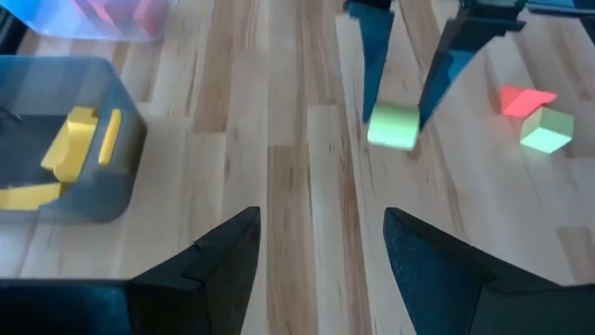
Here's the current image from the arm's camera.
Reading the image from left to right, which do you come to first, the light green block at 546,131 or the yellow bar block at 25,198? the yellow bar block
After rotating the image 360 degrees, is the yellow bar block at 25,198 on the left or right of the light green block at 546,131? left
